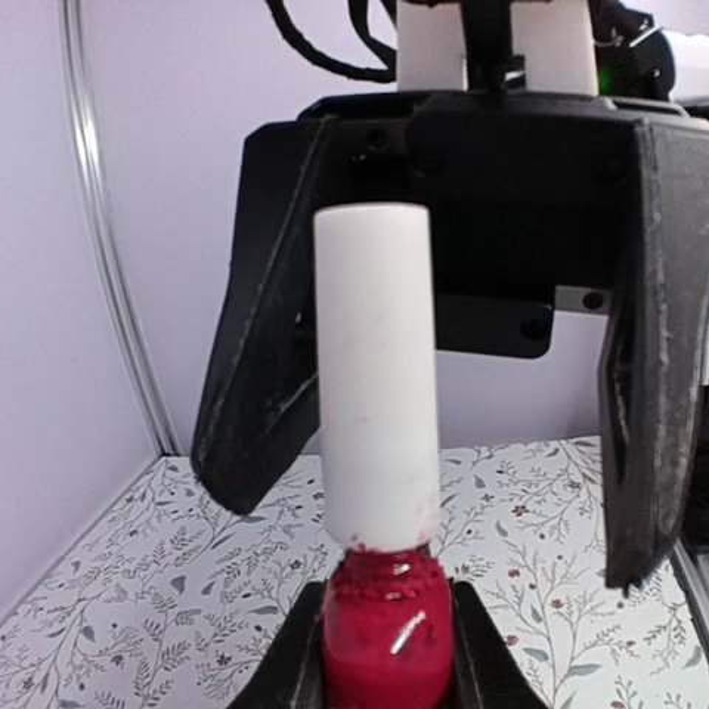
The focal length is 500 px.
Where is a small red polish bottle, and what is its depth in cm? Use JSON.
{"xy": [383, 628], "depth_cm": 6.0}
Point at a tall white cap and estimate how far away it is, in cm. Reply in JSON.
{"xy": [375, 384], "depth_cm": 6.1}
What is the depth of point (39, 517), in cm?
53.1
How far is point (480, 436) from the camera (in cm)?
72.8
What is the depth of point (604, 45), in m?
0.172
